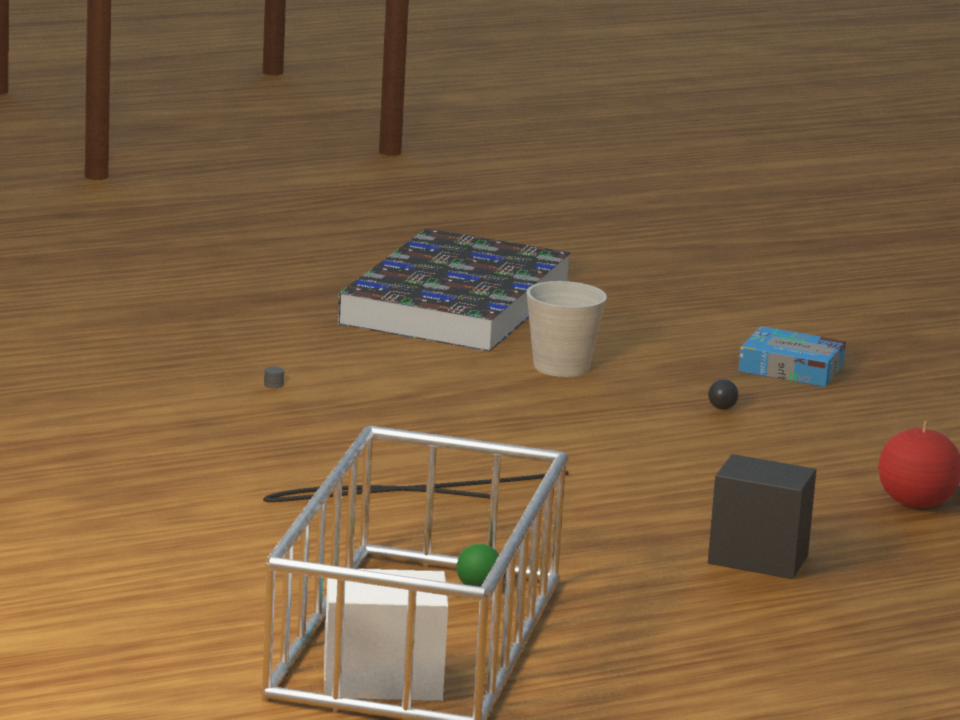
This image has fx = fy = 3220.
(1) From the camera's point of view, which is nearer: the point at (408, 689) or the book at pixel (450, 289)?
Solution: point at (408, 689)
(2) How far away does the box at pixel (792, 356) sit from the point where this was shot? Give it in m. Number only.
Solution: 3.27
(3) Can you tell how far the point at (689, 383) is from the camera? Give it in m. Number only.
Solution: 3.25
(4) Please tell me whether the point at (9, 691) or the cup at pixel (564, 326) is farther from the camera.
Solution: cup at pixel (564, 326)
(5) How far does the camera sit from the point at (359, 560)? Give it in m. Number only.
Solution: 2.77
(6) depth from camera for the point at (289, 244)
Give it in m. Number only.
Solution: 3.60
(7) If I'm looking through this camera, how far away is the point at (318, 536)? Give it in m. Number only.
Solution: 2.63
